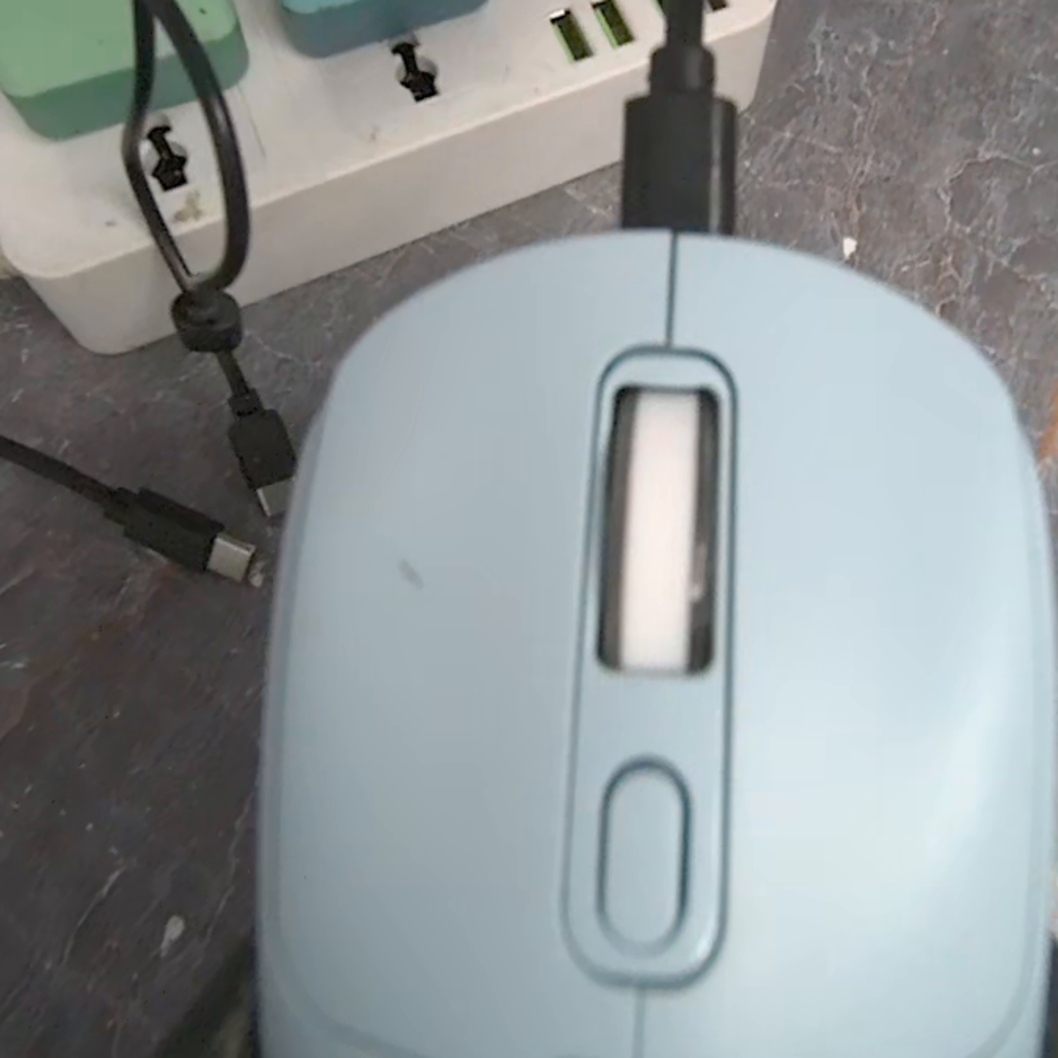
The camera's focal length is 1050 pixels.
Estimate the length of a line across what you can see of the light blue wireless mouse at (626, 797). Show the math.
Actual size ~ 5.7 cm
Edge pixels: (261, 797), (1054, 797)
Apparent size = 1054 - 261 = 793 px
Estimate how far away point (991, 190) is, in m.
0.243
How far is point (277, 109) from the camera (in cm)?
20.0
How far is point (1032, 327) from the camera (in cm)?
23.1
